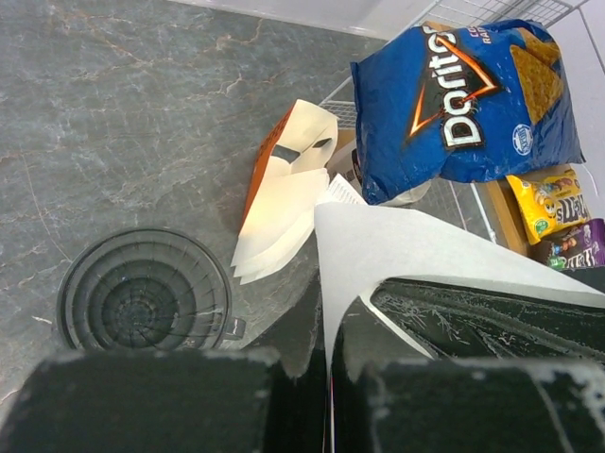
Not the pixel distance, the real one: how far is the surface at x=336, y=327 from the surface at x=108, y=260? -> 9.3 in
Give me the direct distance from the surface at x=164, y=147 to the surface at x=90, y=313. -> 10.2 in
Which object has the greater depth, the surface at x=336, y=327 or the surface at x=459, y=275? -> The surface at x=459, y=275
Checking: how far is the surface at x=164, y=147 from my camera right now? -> 19.3 in
